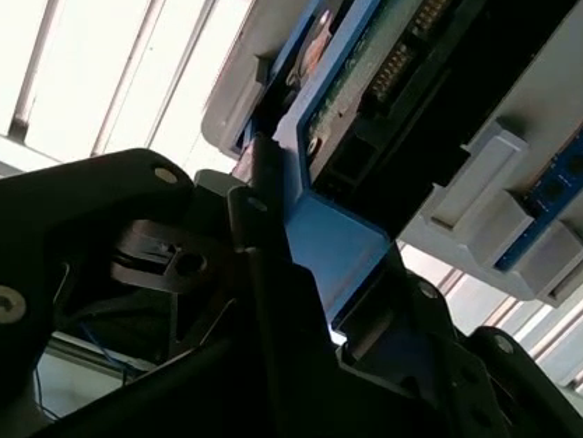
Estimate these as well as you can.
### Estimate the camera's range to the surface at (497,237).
The surface at (497,237) sits about 27.3 cm away.

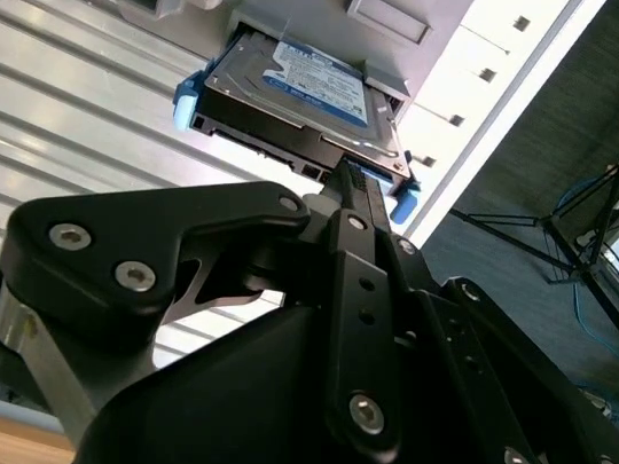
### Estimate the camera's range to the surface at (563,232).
The surface at (563,232) sits about 132.3 cm away.

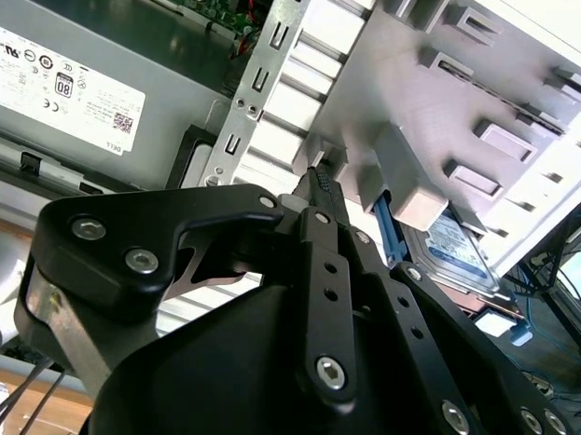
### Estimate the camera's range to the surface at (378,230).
The surface at (378,230) sits about 42.7 cm away.

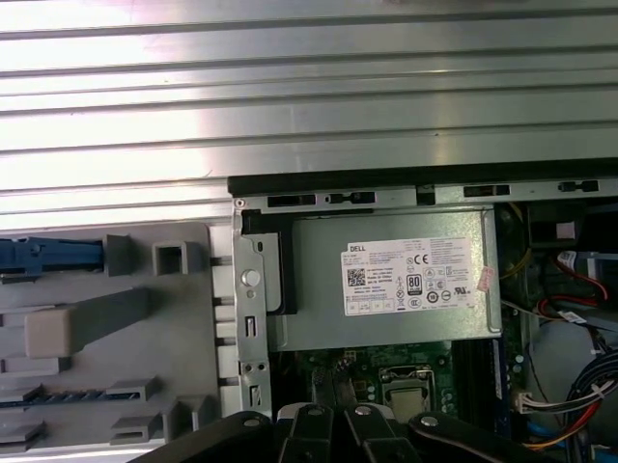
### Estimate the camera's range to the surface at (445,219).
The surface at (445,219) sits about 22.5 cm away.

